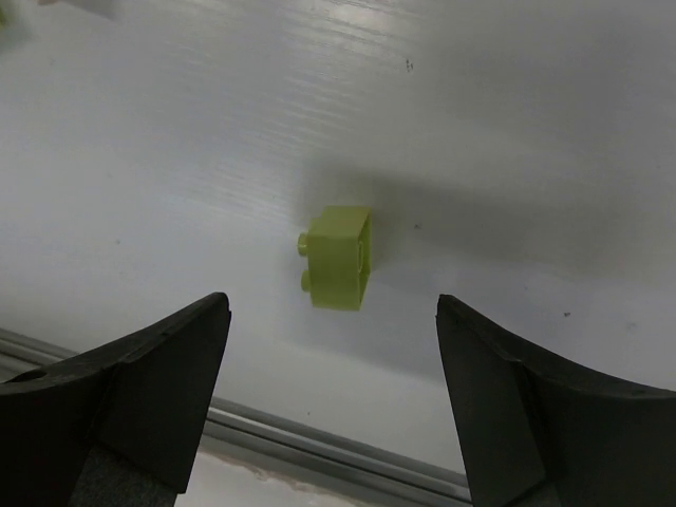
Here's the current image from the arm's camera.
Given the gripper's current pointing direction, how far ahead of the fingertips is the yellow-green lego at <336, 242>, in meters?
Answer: ~0.018 metres.
